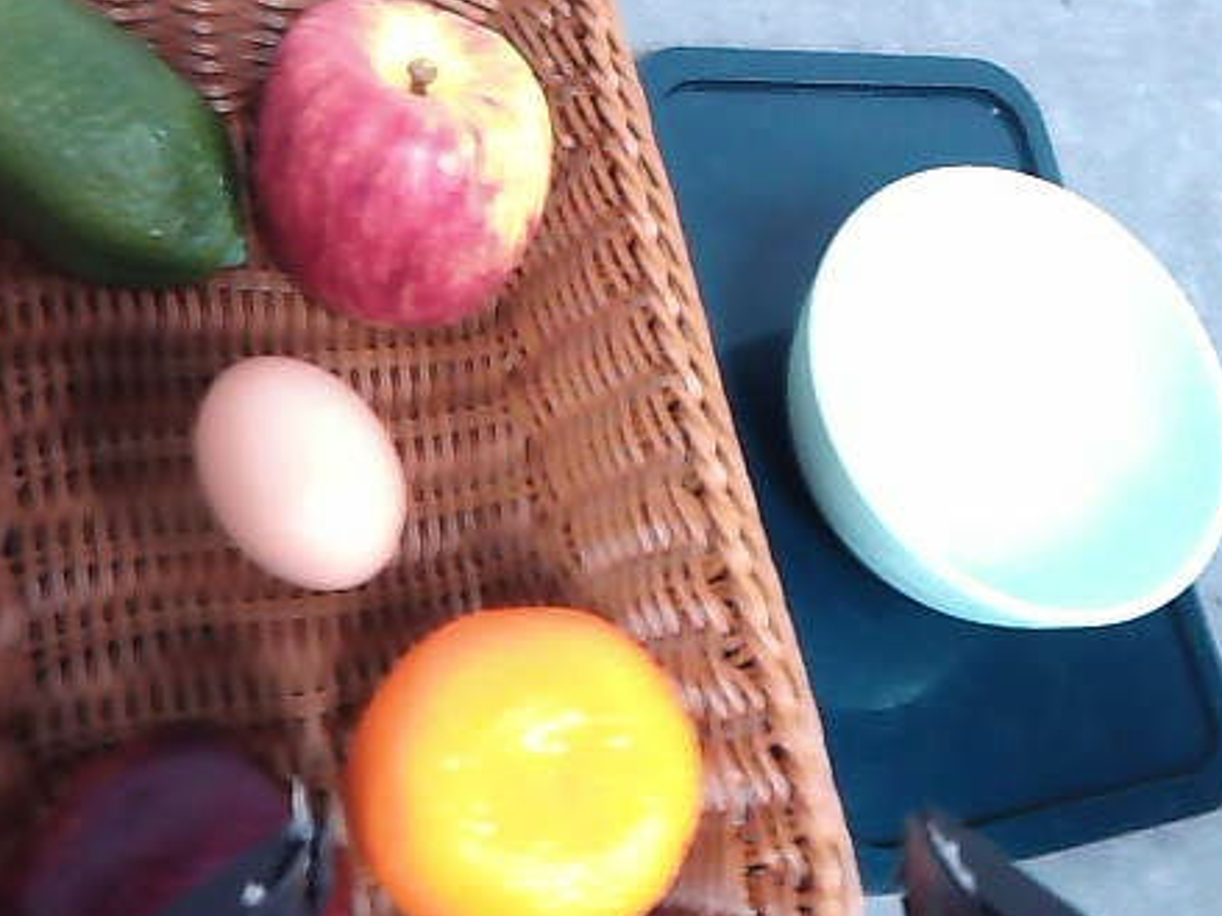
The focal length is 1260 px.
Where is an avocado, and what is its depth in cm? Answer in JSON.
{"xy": [68, 126], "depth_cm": 27.4}
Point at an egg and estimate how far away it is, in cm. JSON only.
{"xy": [302, 469], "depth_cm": 28.2}
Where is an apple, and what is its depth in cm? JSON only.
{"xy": [405, 157], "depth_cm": 28.1}
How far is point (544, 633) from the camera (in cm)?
27.6
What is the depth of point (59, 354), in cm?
31.3
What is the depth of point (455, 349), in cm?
35.1
